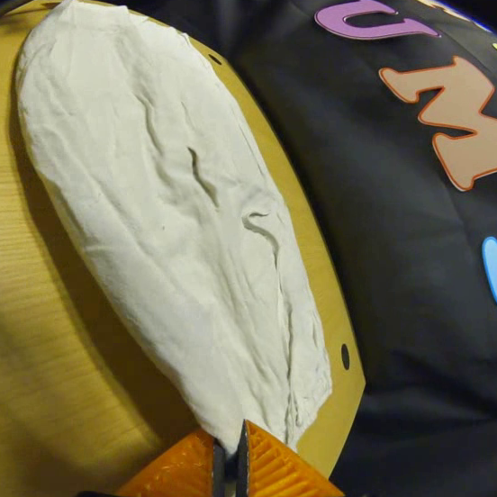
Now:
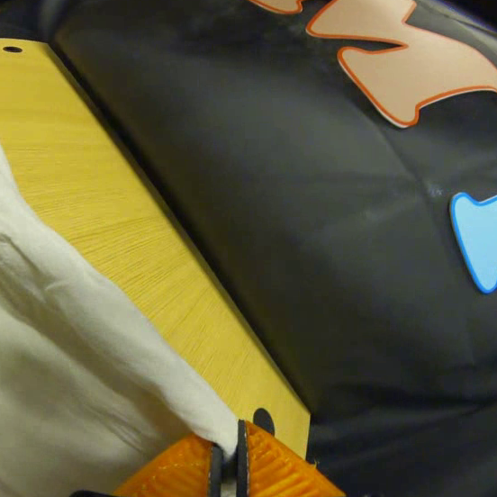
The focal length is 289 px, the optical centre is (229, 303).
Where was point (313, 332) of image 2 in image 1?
[386, 309]
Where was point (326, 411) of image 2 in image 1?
[378, 379]
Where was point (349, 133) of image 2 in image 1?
[429, 192]
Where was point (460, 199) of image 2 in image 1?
[490, 241]
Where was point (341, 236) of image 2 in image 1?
[414, 249]
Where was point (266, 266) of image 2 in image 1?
[368, 260]
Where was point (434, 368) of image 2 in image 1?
[460, 356]
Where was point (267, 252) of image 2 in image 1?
[371, 251]
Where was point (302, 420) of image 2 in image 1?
[359, 387]
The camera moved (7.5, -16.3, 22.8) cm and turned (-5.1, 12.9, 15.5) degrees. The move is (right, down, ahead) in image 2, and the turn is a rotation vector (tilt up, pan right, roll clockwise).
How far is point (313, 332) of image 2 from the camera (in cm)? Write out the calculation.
Same point in image 1: (386, 309)
Lens distortion: too large to triangulate
Depth by eye ≈ 40.5 cm
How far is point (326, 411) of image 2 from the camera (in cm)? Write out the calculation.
Same point in image 1: (378, 379)
Lens distortion: too large to triangulate
Depth by eye ≈ 50.6 cm
